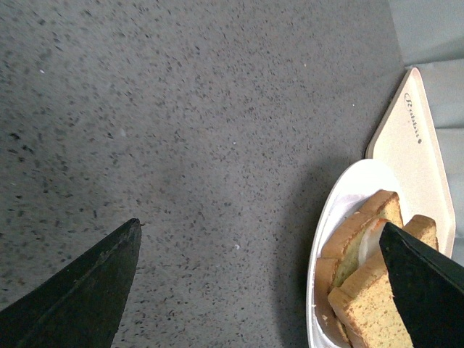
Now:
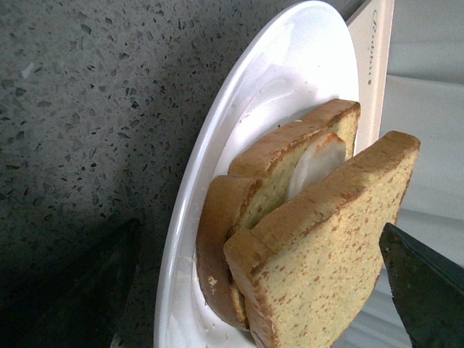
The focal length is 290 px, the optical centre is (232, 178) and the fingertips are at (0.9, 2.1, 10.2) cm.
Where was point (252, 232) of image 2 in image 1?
[340, 289]
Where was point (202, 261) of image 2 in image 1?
[317, 306]
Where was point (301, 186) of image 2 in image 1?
[365, 256]
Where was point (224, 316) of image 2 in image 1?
[335, 339]
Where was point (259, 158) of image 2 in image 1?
[336, 246]
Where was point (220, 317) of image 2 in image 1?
[333, 341]
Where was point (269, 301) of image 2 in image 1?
[357, 325]
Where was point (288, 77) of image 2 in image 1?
[349, 195]
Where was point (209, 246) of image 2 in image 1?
[319, 297]
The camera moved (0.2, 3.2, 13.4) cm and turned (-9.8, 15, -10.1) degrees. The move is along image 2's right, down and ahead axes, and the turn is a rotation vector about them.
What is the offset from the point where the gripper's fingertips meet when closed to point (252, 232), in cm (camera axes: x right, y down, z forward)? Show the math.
Match in image 1: (340, 289)
Lens distortion: small, but the point shifts too little to triangulate reliably
Estimated depth ≈ 11.2 cm
Right of the camera = (x - centre x) × depth / focal length = (252 - 232) × 11.2 / 290 = 0.8 cm
Down from the camera = (y - centre y) × depth / focal length = (232 - 178) × 11.2 / 290 = 2.1 cm
Offset = (right, down, depth) - fingertips = (0.8, 2.1, 11.2) - (0.9, 2.1, 10.2) = (-0.1, 0.0, 1.0) cm
Would closing now pinch that exact spot? maybe
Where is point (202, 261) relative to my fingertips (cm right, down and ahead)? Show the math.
Match in image 1: (317, 306)
Lens distortion: small
Without the rotation = (317, 306) rotated by (9.8, -15, 10.1) degrees = (219, 253)
Shift in x = 219 - 202 = 17 px
Pixels from centre = 219 - 232 = -13 px
Depth = (focal length × move right - pixels from centre × move ahead) / shift = (290 × 0.2 - (-13) × 13.4) / 17 = (58 - (-174.2)) / 17 = 232.2 / 17 = 13.7 cm
Right of the camera = (x - centre x) × depth / focal length = (202 - 232) × 13.7 / 290 = -1.4 cm
Down from the camera = (y - centre y) × depth / focal length = (261 - 178) × 13.7 / 290 = 3.9 cm
Offset = (right, down, depth) - fingertips = (-1.4, 3.9, 13.7) - (0.9, 2.1, 10.2) = (-2.3, 1.8, 3.5) cm
Would closing now pinch that exact spot? no
